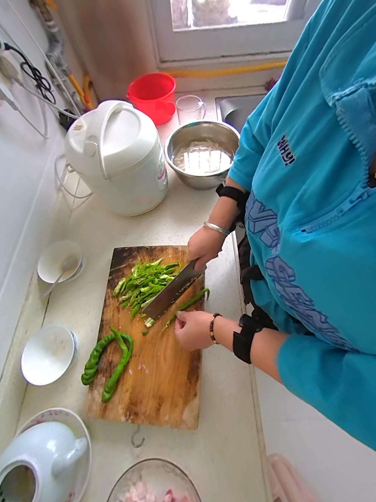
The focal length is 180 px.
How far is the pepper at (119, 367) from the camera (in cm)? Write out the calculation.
Opposite edges: (115, 329), (105, 402)
True size ≈ 15.7 cm
Size in pixels = sqrt((115 - 105)^2 + (402 - 329)^2) = 74 px
Distance = focal length * true size / size in pixels = 180 * 15.7 / 74 = 38.2 cm
